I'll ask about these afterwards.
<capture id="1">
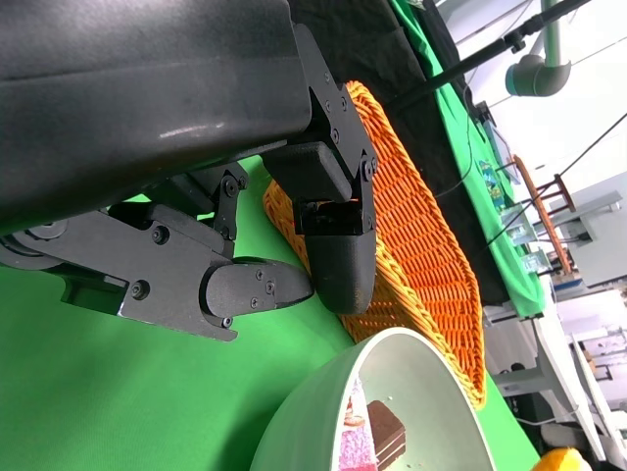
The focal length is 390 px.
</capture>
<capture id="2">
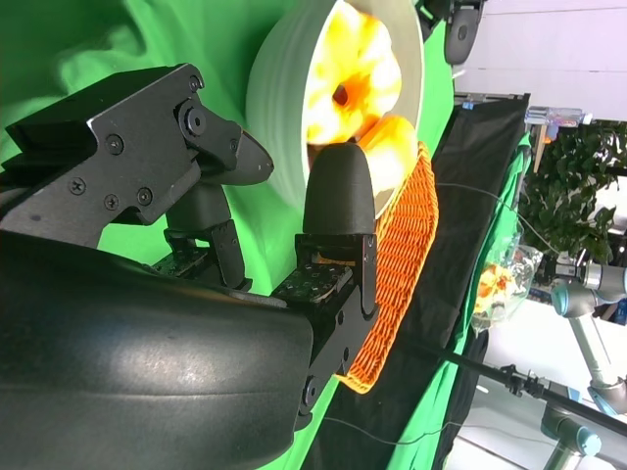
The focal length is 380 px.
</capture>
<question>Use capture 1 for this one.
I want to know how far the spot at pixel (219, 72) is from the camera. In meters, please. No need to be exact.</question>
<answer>About 0.07 m.</answer>
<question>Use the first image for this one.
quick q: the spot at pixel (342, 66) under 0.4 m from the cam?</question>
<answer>Nope.</answer>
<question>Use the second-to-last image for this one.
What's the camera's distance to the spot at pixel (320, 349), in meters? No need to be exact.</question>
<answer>About 0.33 m.</answer>
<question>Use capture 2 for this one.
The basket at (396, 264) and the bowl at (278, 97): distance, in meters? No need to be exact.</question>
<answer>About 0.37 m.</answer>
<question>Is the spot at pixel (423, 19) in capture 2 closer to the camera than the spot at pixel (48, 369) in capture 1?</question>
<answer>Nope.</answer>
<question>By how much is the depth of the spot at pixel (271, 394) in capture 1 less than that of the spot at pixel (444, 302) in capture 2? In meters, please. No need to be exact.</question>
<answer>0.72 m.</answer>
